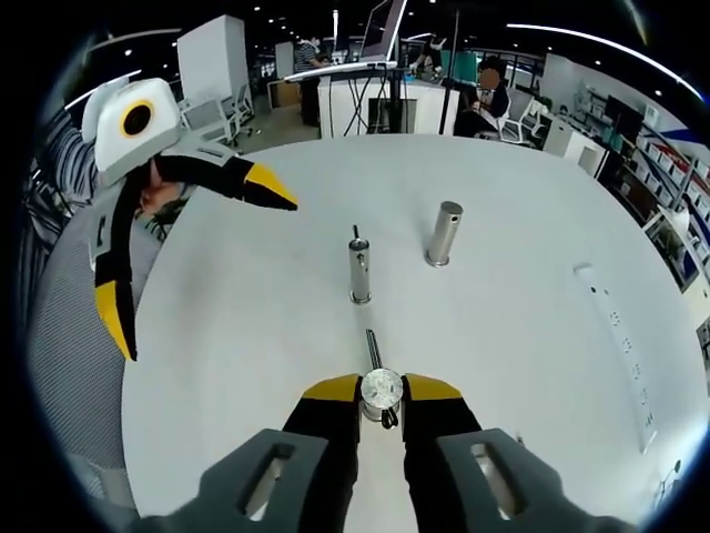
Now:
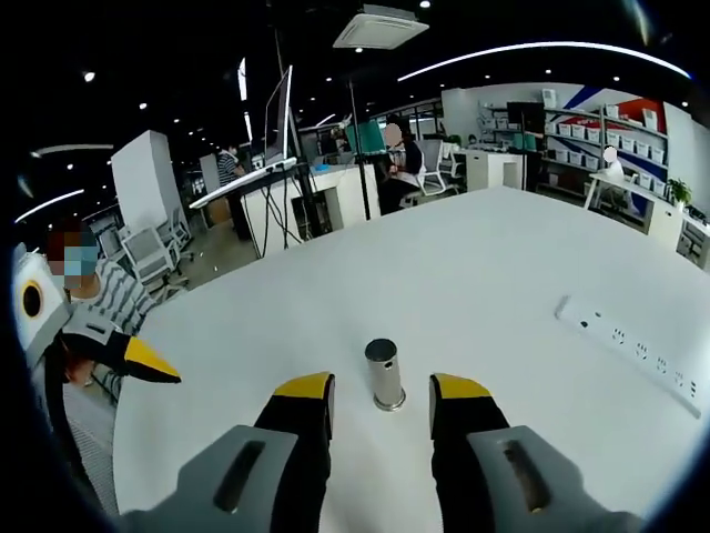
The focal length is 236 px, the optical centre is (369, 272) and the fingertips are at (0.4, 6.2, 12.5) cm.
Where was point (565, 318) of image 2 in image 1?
[581, 276]
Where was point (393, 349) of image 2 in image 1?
[460, 210]
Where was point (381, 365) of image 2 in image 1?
[448, 217]
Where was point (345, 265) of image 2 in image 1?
[421, 160]
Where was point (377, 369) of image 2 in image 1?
[444, 221]
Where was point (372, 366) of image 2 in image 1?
[440, 217]
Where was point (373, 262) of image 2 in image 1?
[445, 166]
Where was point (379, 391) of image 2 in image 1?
[433, 246]
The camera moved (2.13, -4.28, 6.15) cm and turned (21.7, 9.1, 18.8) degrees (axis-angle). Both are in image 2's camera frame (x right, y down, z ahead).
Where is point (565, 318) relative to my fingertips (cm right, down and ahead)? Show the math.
Match in image 1: (581, 276)
Lens distortion: too large to triangulate
Depth ~ 19.6 cm
Right of the camera ~ 22.4 cm
Down from the camera ~ 5.2 cm
Offset = (right, down, depth) - fingertips = (22.4, 5.2, 19.6) - (0.4, 6.2, 12.5) = (22.0, -1.0, 7.1) cm
Between the fingers? no
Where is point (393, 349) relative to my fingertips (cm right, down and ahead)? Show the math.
Match in image 1: (460, 210)
Lens distortion: too large to triangulate
Depth ~ 13.6 cm
Right of the camera ~ 1.4 cm
Down from the camera ~ 4.6 cm
Offset = (right, down, depth) - fingertips = (1.4, 4.6, 13.6) - (0.4, 6.2, 12.5) = (1.0, -1.6, 1.1) cm
Between the fingers? maybe
